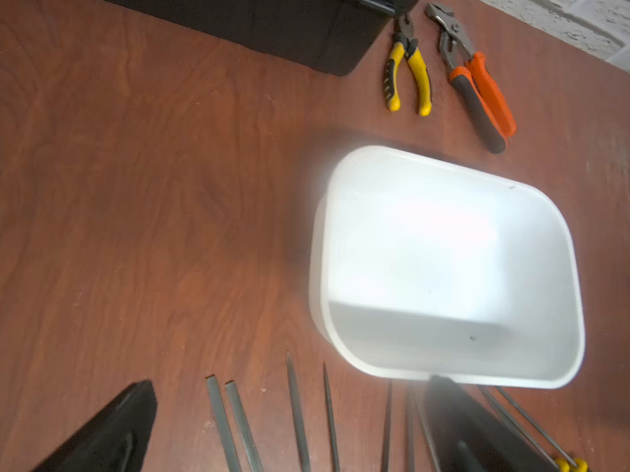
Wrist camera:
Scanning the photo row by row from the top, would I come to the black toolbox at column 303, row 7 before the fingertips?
Yes.
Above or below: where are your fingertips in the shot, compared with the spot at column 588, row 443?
In the shot, the fingertips are above the spot at column 588, row 443.
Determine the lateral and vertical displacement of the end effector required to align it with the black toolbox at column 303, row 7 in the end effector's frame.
Move the gripper 9 millimeters to the right and 128 millimeters up.
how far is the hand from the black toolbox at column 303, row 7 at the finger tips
263 millimeters from the fingertips.
